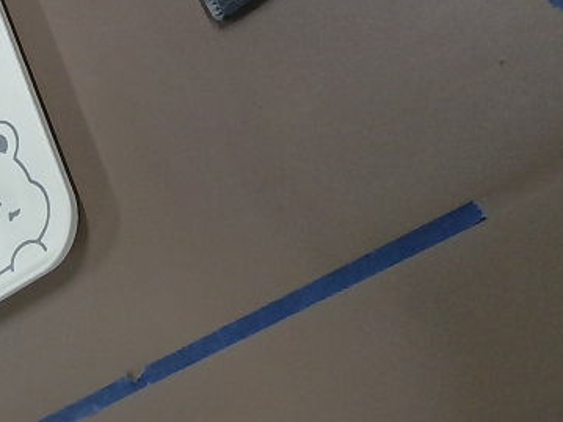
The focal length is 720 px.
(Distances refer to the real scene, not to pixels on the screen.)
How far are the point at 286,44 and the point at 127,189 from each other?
114mm

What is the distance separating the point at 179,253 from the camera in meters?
0.373

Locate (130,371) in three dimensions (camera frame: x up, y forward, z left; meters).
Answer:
(-0.084, 0.378, 0.079)

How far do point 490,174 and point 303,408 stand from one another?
0.442ft

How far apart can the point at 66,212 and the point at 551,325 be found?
24.2 centimetres

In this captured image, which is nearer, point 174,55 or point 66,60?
point 174,55

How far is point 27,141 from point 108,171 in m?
0.060

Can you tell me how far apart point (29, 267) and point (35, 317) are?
0.094 feet

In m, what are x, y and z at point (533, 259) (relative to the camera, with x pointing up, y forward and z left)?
(-0.020, 0.314, -0.103)

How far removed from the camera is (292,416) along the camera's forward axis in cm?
34.6

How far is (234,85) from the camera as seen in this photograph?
0.368 metres

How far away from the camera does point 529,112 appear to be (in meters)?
0.318

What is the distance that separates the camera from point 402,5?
34.0cm

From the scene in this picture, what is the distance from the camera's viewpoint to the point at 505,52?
32.3 cm

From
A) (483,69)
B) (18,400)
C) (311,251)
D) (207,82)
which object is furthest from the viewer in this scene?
(18,400)

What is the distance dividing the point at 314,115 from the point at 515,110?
0.292 feet

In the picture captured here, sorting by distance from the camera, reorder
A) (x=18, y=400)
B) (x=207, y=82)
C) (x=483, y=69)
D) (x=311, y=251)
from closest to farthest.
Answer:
1. (x=483, y=69)
2. (x=311, y=251)
3. (x=207, y=82)
4. (x=18, y=400)

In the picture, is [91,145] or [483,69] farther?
[91,145]

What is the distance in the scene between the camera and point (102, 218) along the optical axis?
39.1 cm

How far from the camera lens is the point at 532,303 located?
31.3cm

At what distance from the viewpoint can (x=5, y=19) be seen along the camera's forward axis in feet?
1.371

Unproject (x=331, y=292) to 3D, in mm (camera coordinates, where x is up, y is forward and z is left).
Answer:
(-38, 343, -23)

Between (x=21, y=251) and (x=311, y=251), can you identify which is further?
(x=21, y=251)
